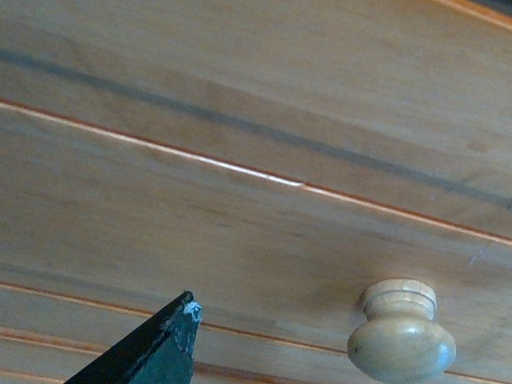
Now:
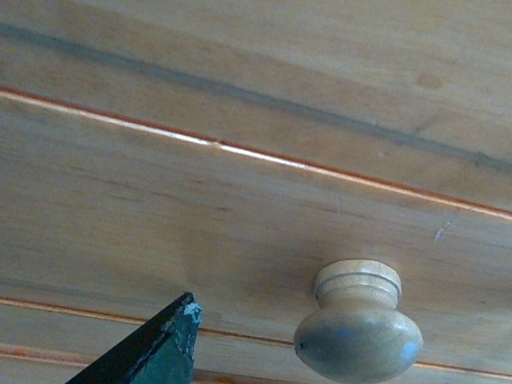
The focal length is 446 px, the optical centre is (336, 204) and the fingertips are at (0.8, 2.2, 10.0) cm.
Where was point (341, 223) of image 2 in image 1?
[393, 249]
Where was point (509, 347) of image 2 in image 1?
out of view
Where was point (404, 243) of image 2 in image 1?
[442, 267]
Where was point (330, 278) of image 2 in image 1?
[378, 294]
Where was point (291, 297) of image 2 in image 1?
[340, 308]
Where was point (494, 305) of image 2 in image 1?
out of view
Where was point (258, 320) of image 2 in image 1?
[306, 328]
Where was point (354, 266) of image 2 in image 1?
[399, 284]
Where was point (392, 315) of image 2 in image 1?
[432, 326]
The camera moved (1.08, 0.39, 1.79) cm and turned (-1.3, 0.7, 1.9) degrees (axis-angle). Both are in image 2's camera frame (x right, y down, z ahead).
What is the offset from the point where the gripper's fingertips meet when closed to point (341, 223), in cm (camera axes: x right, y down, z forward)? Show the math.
Same point in image 1: (393, 249)
Lens distortion: small
Corrected for the turn = (393, 249) rotated by (1.3, -0.7, -1.9) degrees = (389, 237)
Disparity in x = 389 - 341 = 48 px
Pixels from centre = 389 - 336 = 53 px
Depth = (focal length · move right - pixels from centre · move ahead) / disparity = (446 · 1.08 - 53 · 1.79) / 48 = (481.68 - 94.87) / 48 = 386.81 / 48 = 8.1 cm
Right of the camera = (x - centre x) · depth / focal length = (341 - 336) · 8.1 / 446 = 0.1 cm
Down from the camera = (y - centre y) · depth / focal length = (223 - 204) · 8.1 / 446 = 0.3 cm
From the fingertips = (right, down, depth) - fingertips = (0.1, 0.3, 8.1) - (0.8, 2.2, 10.0) = (-0.7, -1.9, -1.9) cm
Between the fingers? no
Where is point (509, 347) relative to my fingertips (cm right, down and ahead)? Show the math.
Same point in image 1: out of view, so can't triangulate
Depth ≈ 12.3 cm
Right of the camera = (x - centre x) · depth / focal length = (509 - 336) · 12.3 / 446 = 4.8 cm
Down from the camera = (y - centre y) · depth / focal length = (347 - 204) · 12.3 / 446 = 3.9 cm
From the fingertips = (right, down, depth) - fingertips = (4.8, 3.9, 12.3) - (0.8, 2.2, 10.0) = (4.0, 1.7, 2.3) cm
Between the fingers? no
